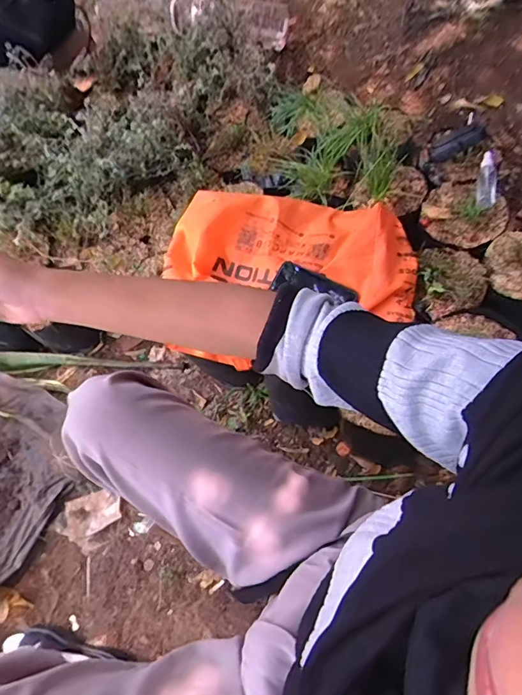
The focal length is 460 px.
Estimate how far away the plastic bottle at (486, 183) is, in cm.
86.9
